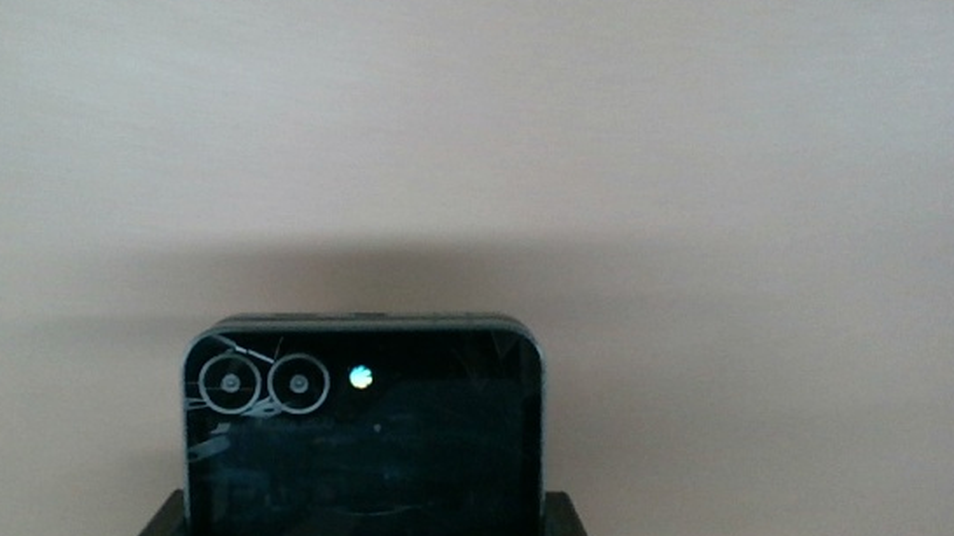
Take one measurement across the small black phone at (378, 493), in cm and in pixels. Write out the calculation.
Actual size: about 7.3 cm
Edges: (187, 493), (542, 493)
Size in pixels = 542 - 187 = 355 px
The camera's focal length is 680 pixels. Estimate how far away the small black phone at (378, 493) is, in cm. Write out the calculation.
Distance = focal length * actual size / size in pixels = 680 * 7.3 / 355 = 14.0 cm
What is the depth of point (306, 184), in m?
0.212
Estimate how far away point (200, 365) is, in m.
0.136
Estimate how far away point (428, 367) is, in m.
0.136
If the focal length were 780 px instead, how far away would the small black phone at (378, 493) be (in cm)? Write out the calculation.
Distance = focal length * actual size / size in pixels = 780 * 7.3 / 355 = 16.0 cm
